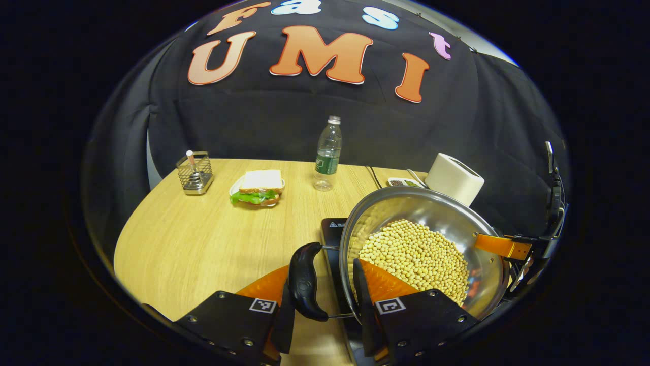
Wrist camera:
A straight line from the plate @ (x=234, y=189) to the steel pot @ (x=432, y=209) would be 46.1 centimeters long.
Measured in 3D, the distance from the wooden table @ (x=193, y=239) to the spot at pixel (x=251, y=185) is 20.5 centimeters.
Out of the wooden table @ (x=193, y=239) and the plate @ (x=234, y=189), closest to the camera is the wooden table.
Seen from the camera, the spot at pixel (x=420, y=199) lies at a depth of 23.6 centimeters.
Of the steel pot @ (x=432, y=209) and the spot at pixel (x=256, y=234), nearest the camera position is the steel pot @ (x=432, y=209).
